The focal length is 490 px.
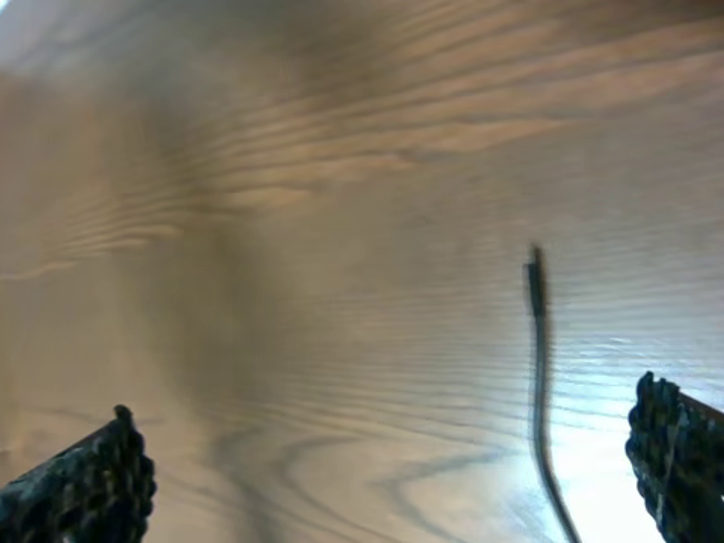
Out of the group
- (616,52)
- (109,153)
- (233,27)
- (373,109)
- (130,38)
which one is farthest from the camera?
(109,153)

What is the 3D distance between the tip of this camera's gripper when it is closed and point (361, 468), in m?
0.286

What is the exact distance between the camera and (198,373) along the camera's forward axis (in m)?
0.467

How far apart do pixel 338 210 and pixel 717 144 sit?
0.219 m

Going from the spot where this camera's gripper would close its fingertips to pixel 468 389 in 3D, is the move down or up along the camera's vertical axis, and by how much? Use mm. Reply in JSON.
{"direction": "down", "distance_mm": 38}

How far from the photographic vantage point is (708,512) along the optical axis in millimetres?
78

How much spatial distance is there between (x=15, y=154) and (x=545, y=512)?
751 millimetres

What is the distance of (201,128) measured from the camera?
1.390ft

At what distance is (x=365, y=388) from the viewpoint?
347 millimetres

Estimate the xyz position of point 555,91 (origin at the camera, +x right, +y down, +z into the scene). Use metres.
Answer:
(0.101, -0.093, 0.250)

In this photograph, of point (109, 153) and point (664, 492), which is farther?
point (109, 153)

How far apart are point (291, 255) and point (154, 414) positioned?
0.902 ft

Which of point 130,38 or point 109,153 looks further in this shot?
point 109,153

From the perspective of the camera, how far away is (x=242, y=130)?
394mm

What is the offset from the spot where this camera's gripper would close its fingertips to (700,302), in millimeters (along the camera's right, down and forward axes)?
(156, -20, 128)

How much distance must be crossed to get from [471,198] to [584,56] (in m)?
0.091

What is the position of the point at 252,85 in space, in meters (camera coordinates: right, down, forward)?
(-0.085, -0.145, 0.381)

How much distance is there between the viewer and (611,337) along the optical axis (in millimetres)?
247

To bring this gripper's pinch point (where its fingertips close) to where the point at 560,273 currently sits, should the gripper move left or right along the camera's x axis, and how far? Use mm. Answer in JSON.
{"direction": "right", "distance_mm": 104}

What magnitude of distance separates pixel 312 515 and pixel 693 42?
1.305 ft

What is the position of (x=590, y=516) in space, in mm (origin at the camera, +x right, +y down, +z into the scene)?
(125, 134, 264)

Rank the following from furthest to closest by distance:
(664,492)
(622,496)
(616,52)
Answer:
(622,496)
(616,52)
(664,492)

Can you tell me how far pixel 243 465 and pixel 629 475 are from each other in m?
0.319

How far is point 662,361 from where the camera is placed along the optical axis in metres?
0.235

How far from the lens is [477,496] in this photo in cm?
30.4

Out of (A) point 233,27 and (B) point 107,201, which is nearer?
(A) point 233,27

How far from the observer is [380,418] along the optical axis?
13.50 inches
